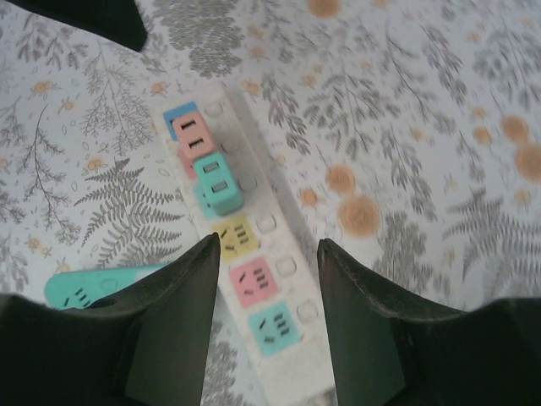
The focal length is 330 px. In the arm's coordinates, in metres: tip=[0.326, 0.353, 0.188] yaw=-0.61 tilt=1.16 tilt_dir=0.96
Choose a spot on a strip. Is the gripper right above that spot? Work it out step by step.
Strip: at (279, 280)
Where the gripper would land: (268, 272)
Gap right in the image ≈ 0.010 m
Gap up in the image ≈ -0.007 m
Image right, in the arm's axes = (cos(yaw), sin(yaw)) = (cos(-0.61), sin(-0.61)) = (0.820, -0.573)
Image up, in the arm's axes = (-sin(yaw), cos(yaw)) = (0.573, 0.820)
Move = gap right × image right + gap up × image up = 0.010 × (0.820, -0.573) + (-0.007) × (0.573, 0.820) = (0.004, -0.011) m
Goal = tip + move = (0.326, 0.353) + (0.004, -0.011) = (0.330, 0.342) m
Length of the move = √(0.004² + (-0.011)²) = 0.012 m
Lined up (within 0.02 m)? 0.012 < 0.02, so yes
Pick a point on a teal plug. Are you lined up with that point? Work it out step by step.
Teal plug: at (221, 181)
Where the gripper would land: (268, 272)
Gap right in the image ≈ -0.037 m
Gap up in the image ≈ 0.065 m
Image right, in the arm's axes = (cos(yaw), sin(yaw)) = (cos(-0.61), sin(-0.61)) = (0.820, -0.573)
Image up, in the arm's axes = (-sin(yaw), cos(yaw)) = (0.573, 0.820)
Move = gap right × image right + gap up × image up = -0.037 × (0.820, -0.573) + 0.065 × (0.573, 0.820) = (0.007, 0.075) m
Goal = tip + move = (0.326, 0.353) + (0.007, 0.075) = (0.333, 0.428) m
Length of the move = √(0.007² + 0.075²) = 0.075 m
Lined up (within 0.02 m)? 0.075 ≥ 0.02, so no
